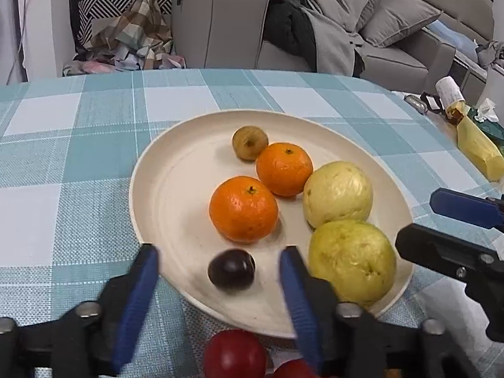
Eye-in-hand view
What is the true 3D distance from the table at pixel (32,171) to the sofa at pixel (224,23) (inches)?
29.5 in
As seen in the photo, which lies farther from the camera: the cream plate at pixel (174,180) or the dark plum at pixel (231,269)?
the cream plate
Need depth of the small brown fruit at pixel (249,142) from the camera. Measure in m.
0.228 m
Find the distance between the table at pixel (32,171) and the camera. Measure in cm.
20.7 cm
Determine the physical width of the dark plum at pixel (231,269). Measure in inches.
1.0 in
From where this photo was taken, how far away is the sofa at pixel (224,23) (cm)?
79.2 cm
